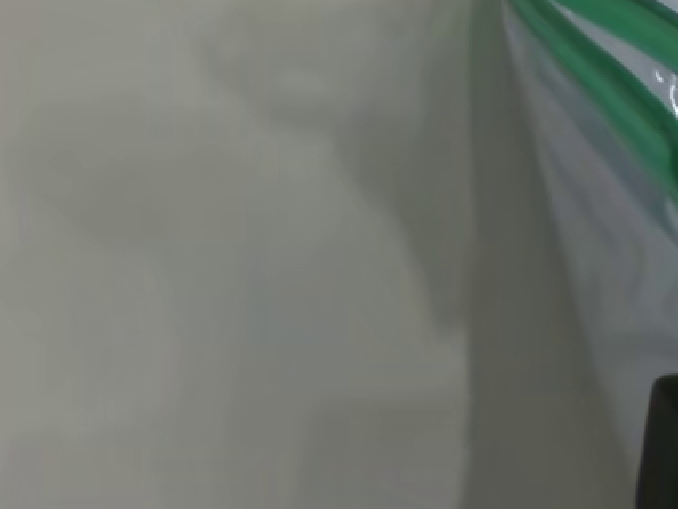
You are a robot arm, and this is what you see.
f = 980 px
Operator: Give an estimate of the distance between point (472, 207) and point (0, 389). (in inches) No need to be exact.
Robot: about 5 inches
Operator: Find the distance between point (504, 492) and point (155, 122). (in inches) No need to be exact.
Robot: about 5 inches
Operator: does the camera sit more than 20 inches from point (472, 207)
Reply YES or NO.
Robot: NO
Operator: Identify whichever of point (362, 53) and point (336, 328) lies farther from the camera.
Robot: point (362, 53)
